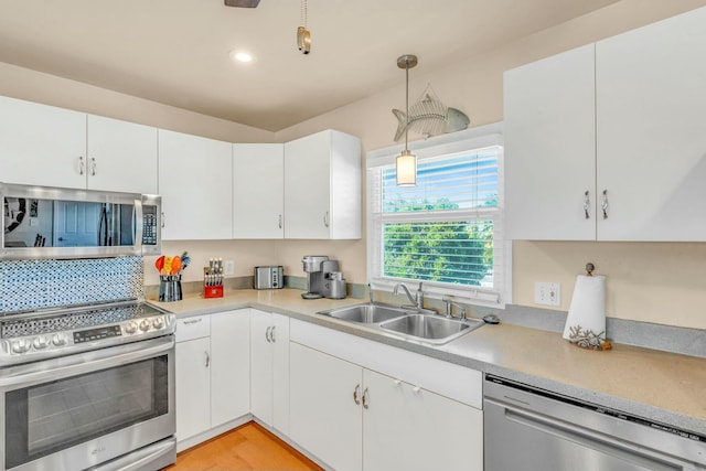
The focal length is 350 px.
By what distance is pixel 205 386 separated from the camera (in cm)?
231

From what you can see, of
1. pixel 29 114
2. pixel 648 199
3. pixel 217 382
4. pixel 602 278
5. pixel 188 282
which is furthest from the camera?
pixel 188 282

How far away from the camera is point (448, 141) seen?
2.15 m

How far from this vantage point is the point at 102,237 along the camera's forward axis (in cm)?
210

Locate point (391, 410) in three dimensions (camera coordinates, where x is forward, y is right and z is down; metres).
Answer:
(1.68, 0.18, 0.84)

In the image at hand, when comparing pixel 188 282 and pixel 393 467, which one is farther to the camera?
pixel 188 282

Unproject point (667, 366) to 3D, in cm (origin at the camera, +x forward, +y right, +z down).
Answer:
(128, 116, 48)

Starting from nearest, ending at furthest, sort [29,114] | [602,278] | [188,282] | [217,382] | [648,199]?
1. [648,199]
2. [602,278]
3. [29,114]
4. [217,382]
5. [188,282]

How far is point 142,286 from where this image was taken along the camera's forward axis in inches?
102

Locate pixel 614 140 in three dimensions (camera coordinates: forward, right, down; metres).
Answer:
(1.33, 1.00, -0.36)

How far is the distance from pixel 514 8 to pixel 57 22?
86.2 inches

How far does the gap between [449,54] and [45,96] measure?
2.56 meters

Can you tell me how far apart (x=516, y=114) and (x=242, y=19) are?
1369 millimetres

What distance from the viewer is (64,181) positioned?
2037 mm

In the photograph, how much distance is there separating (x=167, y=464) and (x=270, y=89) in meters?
2.51

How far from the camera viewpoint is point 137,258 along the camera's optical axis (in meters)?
2.55

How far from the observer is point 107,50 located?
1.96 m

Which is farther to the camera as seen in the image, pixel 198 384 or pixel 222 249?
pixel 222 249

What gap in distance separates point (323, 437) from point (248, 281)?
1.63 meters

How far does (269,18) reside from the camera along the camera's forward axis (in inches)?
65.8

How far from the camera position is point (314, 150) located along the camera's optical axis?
8.50 ft

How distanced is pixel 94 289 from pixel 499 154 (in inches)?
107

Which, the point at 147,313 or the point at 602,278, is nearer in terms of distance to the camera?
the point at 602,278
